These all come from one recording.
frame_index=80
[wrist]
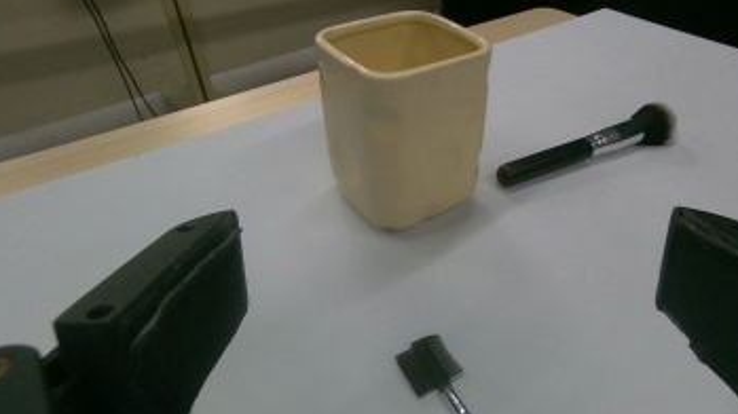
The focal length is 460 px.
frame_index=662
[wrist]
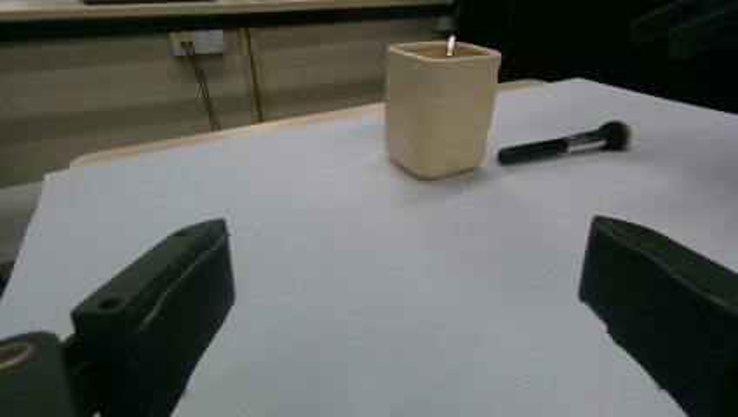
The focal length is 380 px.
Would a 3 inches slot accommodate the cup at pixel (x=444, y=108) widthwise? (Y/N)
N
